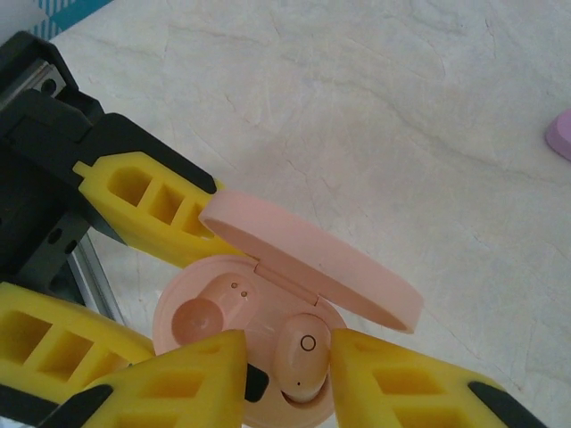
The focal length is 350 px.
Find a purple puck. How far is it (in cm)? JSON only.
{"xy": [558, 135], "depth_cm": 31.5}
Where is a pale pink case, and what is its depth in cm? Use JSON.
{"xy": [292, 259], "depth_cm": 7.4}
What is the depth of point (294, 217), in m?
0.075
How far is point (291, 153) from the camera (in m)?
0.372
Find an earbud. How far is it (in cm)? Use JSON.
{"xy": [304, 341], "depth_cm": 9.5}
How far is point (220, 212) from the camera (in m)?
0.079
